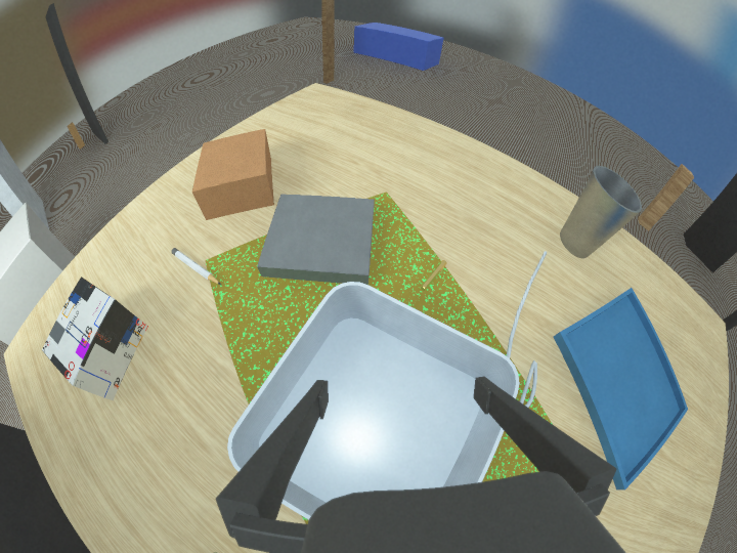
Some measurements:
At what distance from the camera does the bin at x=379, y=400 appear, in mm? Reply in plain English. In camera coordinates, the bin at x=379, y=400 has a depth of 248 millimeters.
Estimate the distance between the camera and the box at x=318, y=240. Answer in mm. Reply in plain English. Along the camera's viewing axis, the box at x=318, y=240 is 313 millimeters out.
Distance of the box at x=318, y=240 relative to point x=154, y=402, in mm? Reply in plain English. From point x=154, y=402 to the box at x=318, y=240 it is 243 millimeters.
